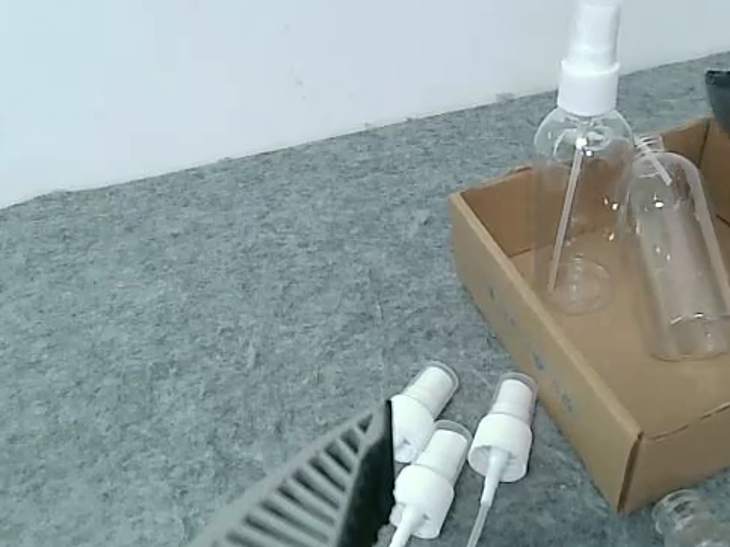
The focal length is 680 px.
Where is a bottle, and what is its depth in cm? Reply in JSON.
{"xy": [584, 139], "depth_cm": 31.2}
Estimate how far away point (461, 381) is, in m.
0.36
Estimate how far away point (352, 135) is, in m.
0.55
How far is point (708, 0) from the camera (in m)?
0.59
